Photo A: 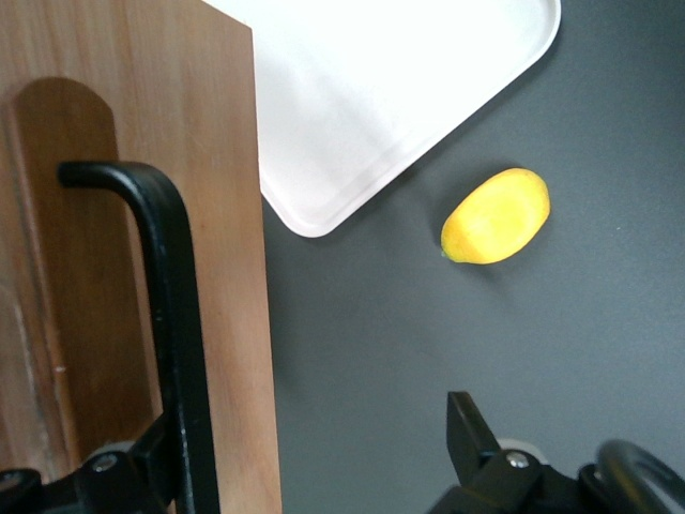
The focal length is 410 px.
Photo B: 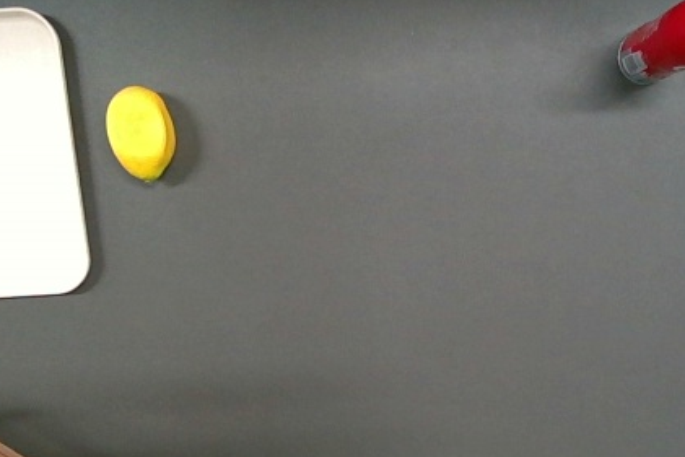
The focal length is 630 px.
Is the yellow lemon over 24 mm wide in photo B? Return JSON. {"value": true}
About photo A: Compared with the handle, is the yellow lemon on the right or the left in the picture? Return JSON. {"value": "right"}
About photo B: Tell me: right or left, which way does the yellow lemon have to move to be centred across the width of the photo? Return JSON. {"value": "right"}
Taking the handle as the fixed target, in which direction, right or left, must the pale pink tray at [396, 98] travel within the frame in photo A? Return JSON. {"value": "left"}
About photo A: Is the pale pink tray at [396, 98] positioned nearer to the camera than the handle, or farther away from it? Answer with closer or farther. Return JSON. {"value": "farther"}
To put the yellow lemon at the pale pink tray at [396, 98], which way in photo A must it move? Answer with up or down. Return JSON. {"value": "up"}
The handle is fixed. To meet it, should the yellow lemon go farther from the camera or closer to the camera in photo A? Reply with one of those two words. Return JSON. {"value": "closer"}
